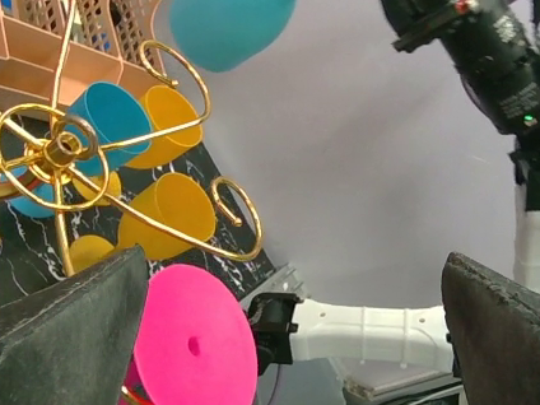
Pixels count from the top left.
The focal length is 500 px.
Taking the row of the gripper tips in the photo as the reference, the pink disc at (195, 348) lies below it.
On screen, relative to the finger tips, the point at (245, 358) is lower.
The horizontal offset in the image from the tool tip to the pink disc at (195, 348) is 0.04 meters to the left.
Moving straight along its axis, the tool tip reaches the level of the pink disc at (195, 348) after 0.01 meters.
